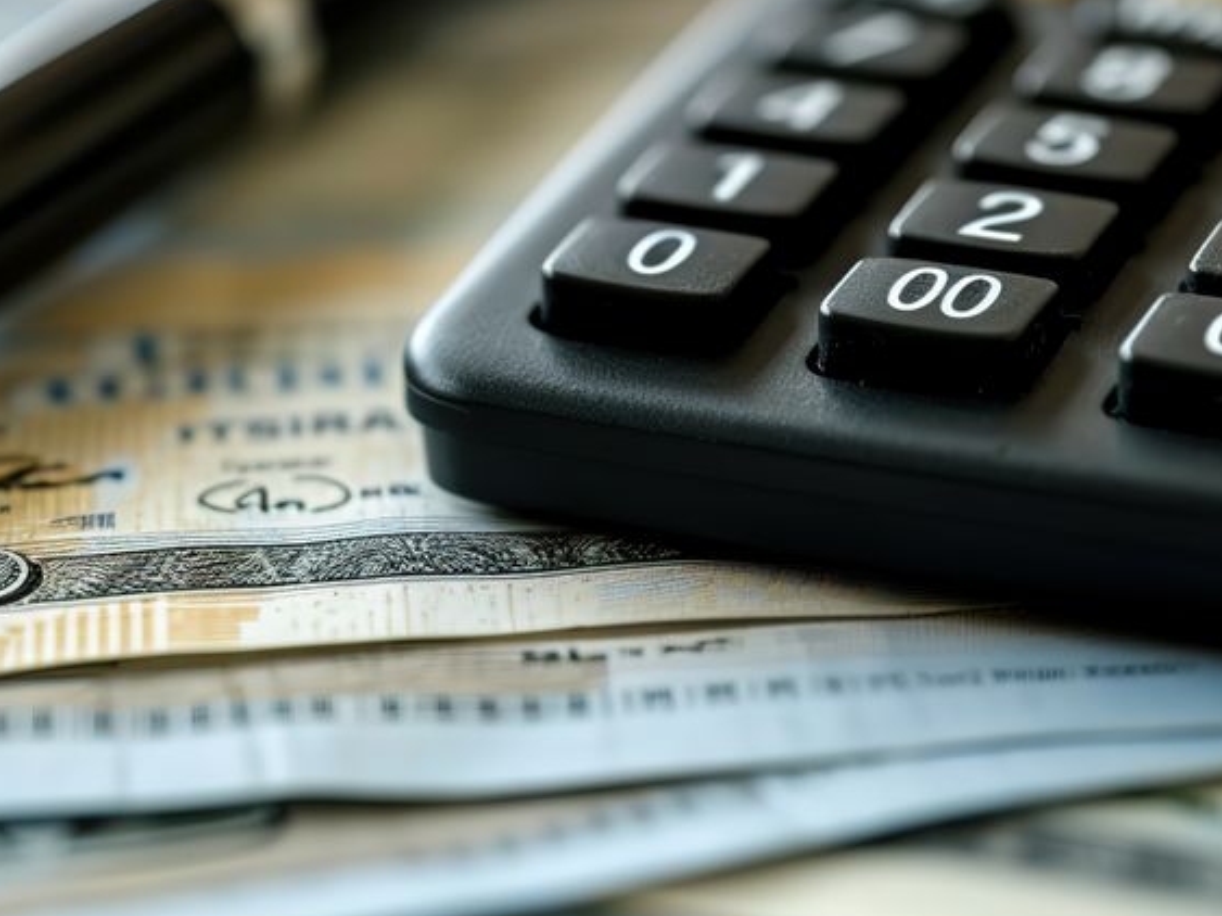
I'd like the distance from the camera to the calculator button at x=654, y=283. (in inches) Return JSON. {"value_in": 9}
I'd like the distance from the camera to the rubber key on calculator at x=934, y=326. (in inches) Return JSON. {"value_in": 8}
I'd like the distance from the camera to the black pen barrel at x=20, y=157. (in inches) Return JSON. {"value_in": 10}
